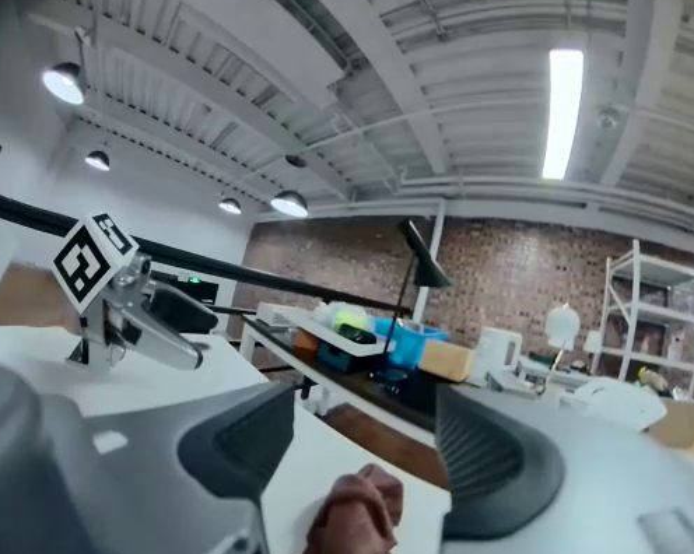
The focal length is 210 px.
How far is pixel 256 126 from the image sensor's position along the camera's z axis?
7.760ft

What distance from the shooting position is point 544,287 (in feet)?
5.73

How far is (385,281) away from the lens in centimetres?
305.2

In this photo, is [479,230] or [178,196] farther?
[178,196]

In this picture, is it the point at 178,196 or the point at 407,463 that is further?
the point at 178,196

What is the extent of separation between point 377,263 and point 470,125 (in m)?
2.19

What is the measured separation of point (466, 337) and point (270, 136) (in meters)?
3.60

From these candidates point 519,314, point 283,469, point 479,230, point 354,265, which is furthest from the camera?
point 354,265

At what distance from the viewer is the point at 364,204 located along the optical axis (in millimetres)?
3507

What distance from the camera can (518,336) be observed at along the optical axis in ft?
2.44

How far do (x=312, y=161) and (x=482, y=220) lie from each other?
2.60 meters

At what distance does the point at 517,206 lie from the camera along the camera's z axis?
6.873ft

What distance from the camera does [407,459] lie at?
105.8cm

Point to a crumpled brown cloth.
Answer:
(350, 540)

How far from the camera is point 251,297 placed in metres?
5.53

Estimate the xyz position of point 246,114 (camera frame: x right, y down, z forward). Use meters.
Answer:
(-1.301, -2.086, 2.216)

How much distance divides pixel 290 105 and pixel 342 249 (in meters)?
2.35

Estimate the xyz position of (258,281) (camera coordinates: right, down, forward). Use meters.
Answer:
(-0.484, 0.025, 1.111)
